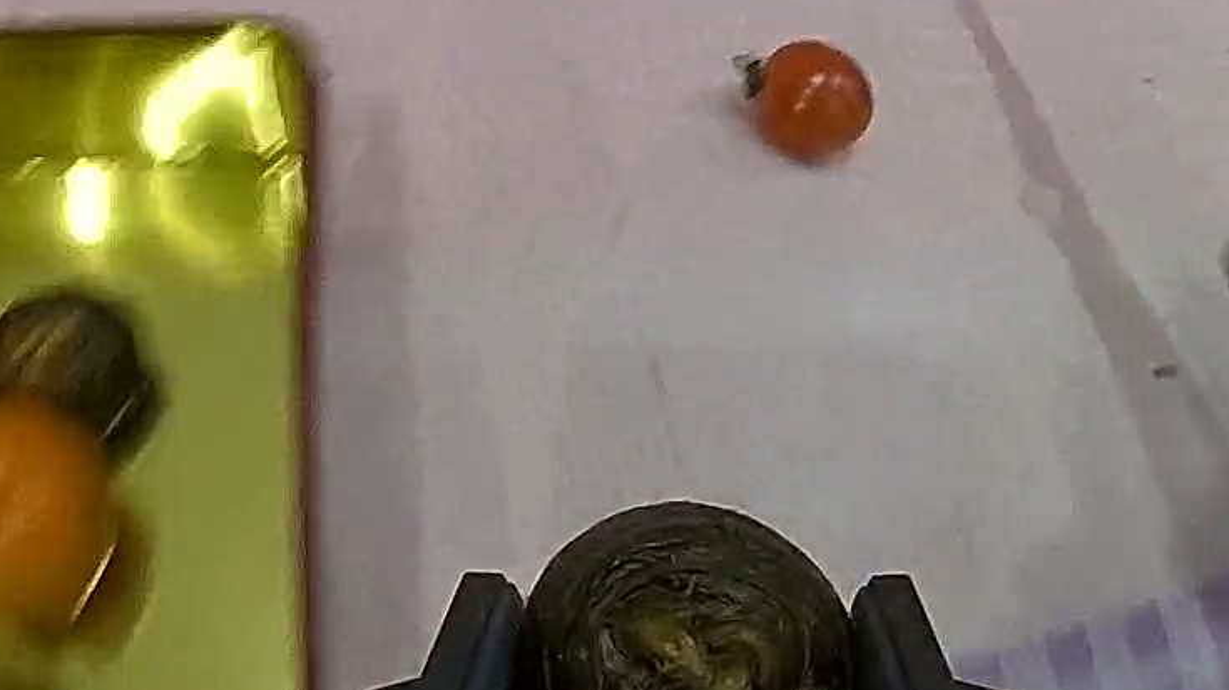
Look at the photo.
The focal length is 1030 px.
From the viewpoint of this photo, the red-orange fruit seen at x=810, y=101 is 26.8 centimetres away.
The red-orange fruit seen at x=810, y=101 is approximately 3.5 centimetres in width.
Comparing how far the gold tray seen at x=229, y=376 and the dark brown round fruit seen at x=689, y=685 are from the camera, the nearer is the dark brown round fruit.
